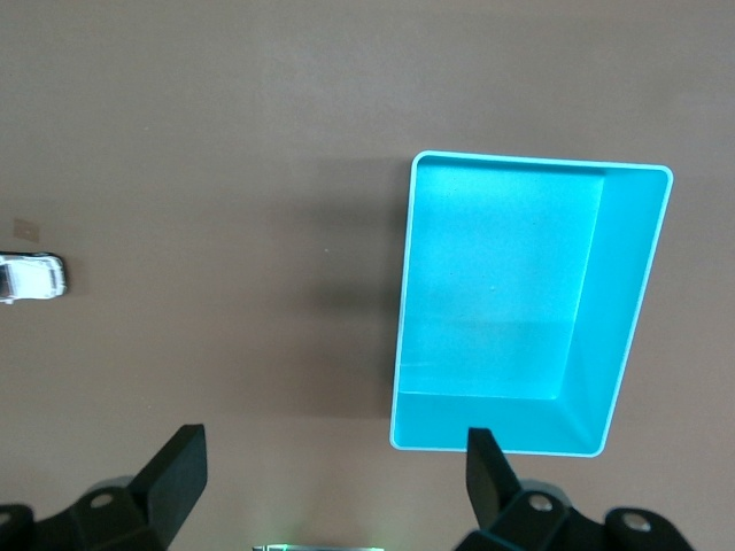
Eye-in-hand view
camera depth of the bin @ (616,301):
473 millimeters
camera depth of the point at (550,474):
624 millimeters
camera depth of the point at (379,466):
618 millimeters
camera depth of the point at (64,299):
543 millimeters
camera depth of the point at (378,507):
640 millimeters
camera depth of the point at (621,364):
461 millimeters
